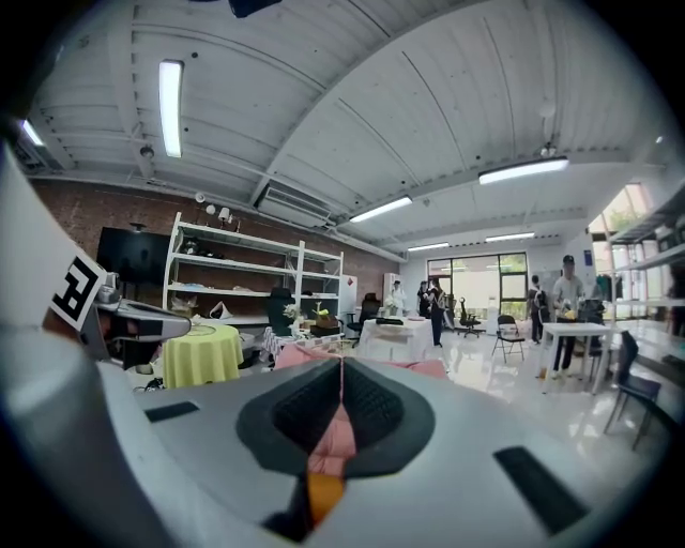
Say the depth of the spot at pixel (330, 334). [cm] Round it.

155 centimeters

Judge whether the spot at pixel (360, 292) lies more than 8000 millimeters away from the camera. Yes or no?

No

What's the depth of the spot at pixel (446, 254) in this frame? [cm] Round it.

494 centimeters

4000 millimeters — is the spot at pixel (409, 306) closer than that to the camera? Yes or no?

No

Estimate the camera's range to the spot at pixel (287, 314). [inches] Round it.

65 inches

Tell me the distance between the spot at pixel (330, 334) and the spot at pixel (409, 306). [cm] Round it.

446 centimeters

